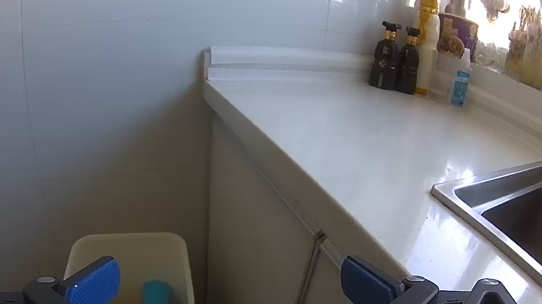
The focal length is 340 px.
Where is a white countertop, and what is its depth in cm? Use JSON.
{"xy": [345, 154], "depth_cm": 34.1}
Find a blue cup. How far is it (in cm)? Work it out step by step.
Pixel: (157, 300)
Endpoints: (142, 300), (171, 299)
Apparent span = sqrt((171 - 142)^2 + (300 - 299)^2) = 29 px
Physical span: about 5.4 cm
Distance from the camera = focal length * physical span / apparent span = 340 * 5.4 / 29 = 63.3 cm
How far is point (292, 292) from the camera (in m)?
0.395
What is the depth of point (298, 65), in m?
0.645
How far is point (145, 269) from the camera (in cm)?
64.7
